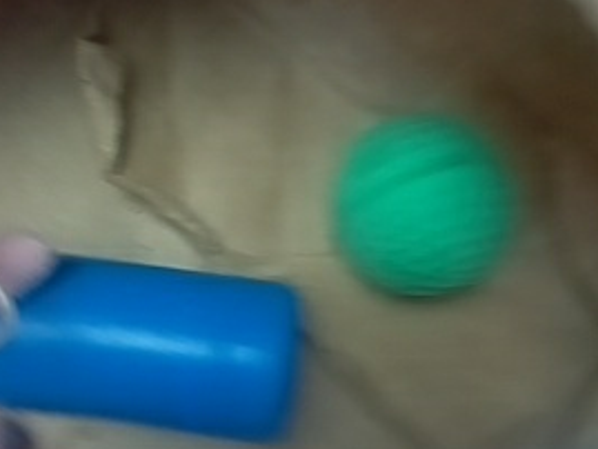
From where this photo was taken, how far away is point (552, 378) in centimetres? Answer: 16.7
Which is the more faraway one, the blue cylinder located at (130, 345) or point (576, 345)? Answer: point (576, 345)
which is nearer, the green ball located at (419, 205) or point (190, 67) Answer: green ball located at (419, 205)
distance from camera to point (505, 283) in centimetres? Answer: 16.8
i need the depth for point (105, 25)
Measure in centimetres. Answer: 16.2
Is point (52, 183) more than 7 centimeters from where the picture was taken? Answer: yes
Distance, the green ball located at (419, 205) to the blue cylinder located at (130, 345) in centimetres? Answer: 6.0
